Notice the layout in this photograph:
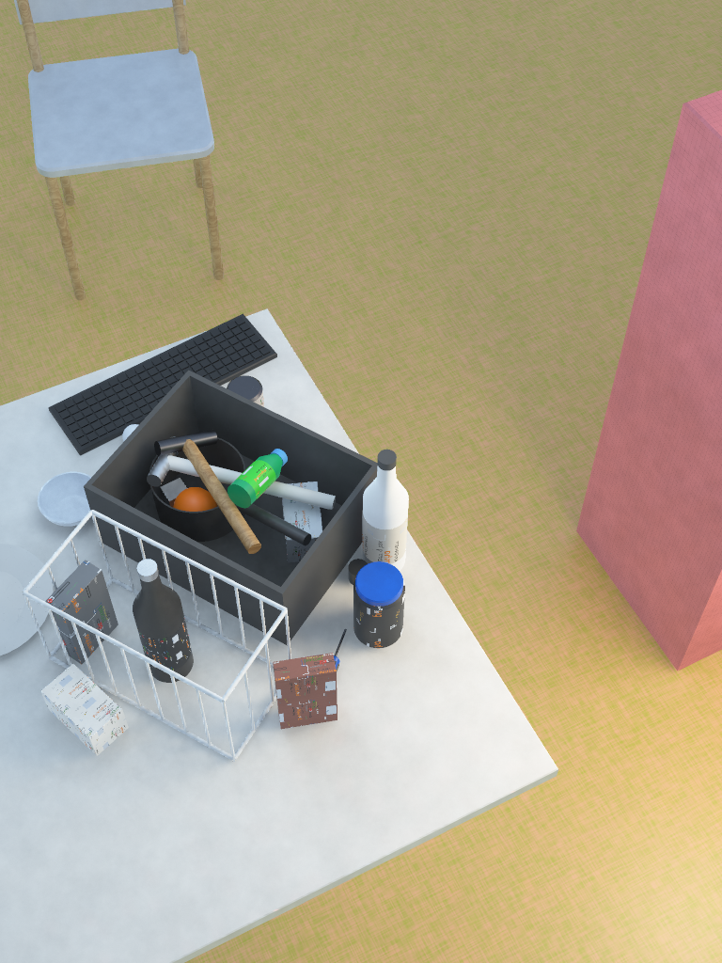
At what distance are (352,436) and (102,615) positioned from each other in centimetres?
122.5

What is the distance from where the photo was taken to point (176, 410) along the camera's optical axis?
2.325 metres

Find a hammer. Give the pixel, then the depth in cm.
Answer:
(231, 476), 224.2 cm

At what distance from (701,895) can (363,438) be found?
4.362ft

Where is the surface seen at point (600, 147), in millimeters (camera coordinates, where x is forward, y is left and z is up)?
(3892, -719, 1005)

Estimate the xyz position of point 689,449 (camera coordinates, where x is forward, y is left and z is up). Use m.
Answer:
(2.460, -0.624, 0.062)

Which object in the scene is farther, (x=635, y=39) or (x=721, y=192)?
(x=635, y=39)

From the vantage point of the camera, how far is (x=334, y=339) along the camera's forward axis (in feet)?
11.291

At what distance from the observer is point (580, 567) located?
302.8cm

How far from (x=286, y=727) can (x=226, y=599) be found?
9.59 inches

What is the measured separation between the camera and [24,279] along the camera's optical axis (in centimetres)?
356.6

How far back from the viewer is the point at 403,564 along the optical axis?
2.278 m

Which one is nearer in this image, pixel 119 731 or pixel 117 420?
pixel 119 731

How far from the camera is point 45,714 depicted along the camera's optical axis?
6.935 feet

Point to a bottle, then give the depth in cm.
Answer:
[257, 479], 217.6 cm

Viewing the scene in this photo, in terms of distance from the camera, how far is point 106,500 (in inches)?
85.08

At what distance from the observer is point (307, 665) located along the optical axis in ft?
6.481

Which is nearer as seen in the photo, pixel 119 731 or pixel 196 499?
pixel 119 731

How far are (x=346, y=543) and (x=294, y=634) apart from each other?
0.588 feet
